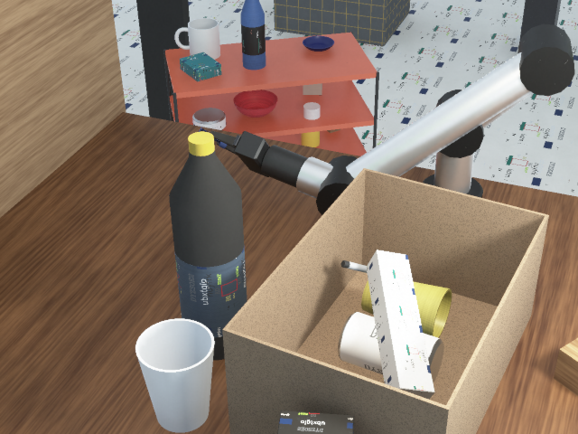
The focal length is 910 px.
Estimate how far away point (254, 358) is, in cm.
99.3
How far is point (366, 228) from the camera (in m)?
1.318
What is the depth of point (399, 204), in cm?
126.7
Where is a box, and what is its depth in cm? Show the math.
Pixel: (398, 325)
Edges: (376, 330), (420, 321)
Size in the image = √((420 − 376)² + (330 − 321)²) = 45 px
Real size ≈ 5.5 cm
Distance from the camera = focal length × real size / size in the image = 910 × 5.5 / 45 = 111.2 cm
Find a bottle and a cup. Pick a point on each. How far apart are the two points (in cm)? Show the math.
Bottle: at (208, 240), depth ≈ 108.9 cm
Cup: at (181, 387), depth ≈ 104.0 cm
Gap across the image ≈ 16.9 cm
Depth gap = 108.9 − 104.0 = 4.9 cm
Straight-line distance = √(gap across the image² + depth gap²) = √(16.9² + 4.9²) = 17.6 cm
